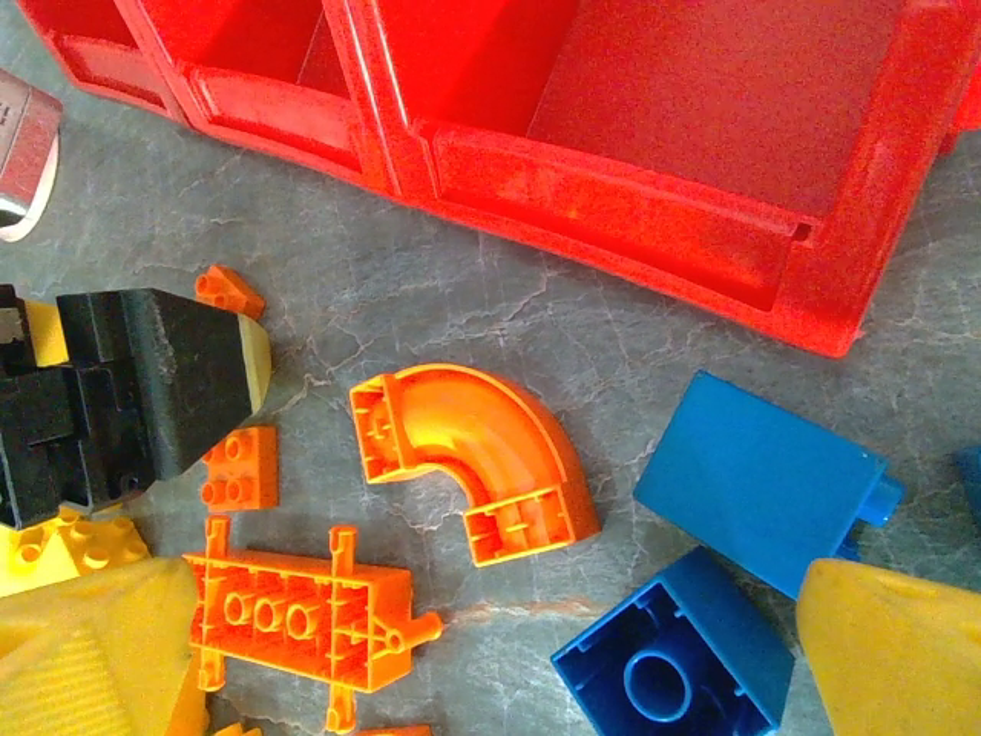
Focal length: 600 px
Operator: One person says the blue brick at [676, 676] is left of the orange arch in the camera view; another says right. Which word did the mistaken person use: left or right?
Robot: left
Operator: If the gripper were lined up over the orange arch but meant to reach the blue brick at [676, 676], which way should it shift in the image, right or left?
Robot: right
Operator: In pixel coordinates with the origin at the top-left and y increasing downward, which has the smaller y value: the orange arch or the blue brick at [676, 676]?
Robot: the orange arch
